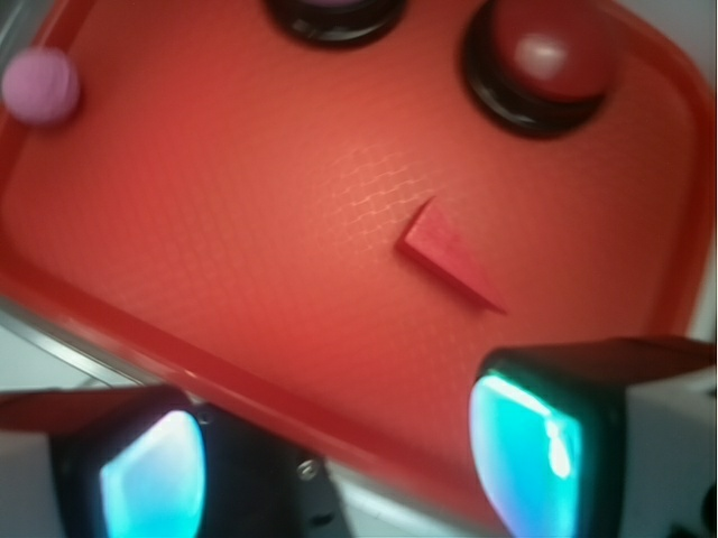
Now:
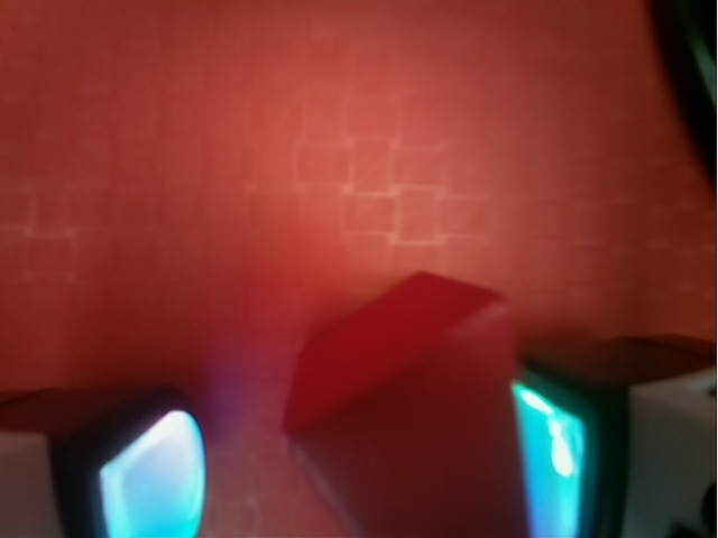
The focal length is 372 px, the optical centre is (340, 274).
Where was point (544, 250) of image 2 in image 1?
[452, 185]
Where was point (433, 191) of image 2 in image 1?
[408, 182]
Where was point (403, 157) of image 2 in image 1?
[395, 176]
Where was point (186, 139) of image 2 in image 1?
[328, 198]
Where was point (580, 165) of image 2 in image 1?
[452, 153]
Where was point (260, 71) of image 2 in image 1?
[341, 168]
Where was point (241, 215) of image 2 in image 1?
[354, 213]
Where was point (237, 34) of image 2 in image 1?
[329, 160]
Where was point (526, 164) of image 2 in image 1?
[434, 161]
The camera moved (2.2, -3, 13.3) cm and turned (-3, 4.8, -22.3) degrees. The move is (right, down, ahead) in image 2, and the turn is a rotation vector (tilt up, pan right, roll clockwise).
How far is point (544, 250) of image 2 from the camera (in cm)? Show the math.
Same point in image 1: (452, 185)
Lens distortion: small
With the camera's turn undone = (452, 185) rotated by (3, -4.8, 22.3) degrees = (449, 210)
Shift in x = 449 − 544 = -95 px
Pixels from centre = 449 − 340 = 109 px
Depth = (focal length × move right − pixels from centre × move ahead) / shift = (372 × 2.2 − 109 × 13.3) / (-95) = (818.4 − 1449.7) / (-95) = -631.3 / (-95) = 6.6 cm
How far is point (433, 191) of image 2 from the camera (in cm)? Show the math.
Same point in image 1: (408, 182)
Lens distortion: small
With the camera's turn undone = (408, 182) rotated by (3, -4.8, 22.3) degrees = (411, 190)
Shift in x = 411 − 433 = -22 px
Pixels from centre = 411 − 340 = 71 px
Depth = (focal length × move right − pixels from centre × move ahead) / shift = (372 × 2.2 − 71 × 13.3) / (-22) = (818.4 − 944.3) / (-22) = -125.9 / (-22) = 5.7 cm
